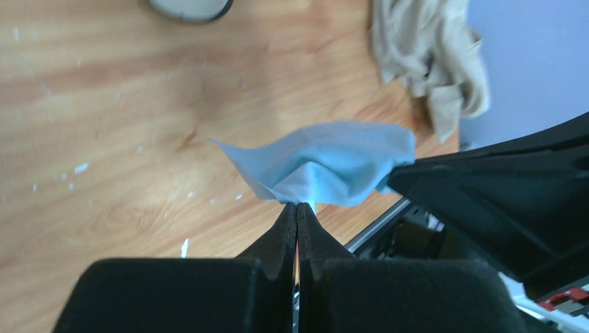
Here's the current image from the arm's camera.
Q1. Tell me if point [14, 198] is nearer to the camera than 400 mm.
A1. yes

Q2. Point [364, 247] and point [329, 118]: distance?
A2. The Euclidean distance from point [364, 247] to point [329, 118] measures 200 mm.

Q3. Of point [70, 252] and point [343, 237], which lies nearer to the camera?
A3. Of point [70, 252] and point [343, 237], the lower depth value goes to point [70, 252].

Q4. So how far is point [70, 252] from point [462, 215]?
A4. Point [70, 252] and point [462, 215] sit about 248 mm from each other.

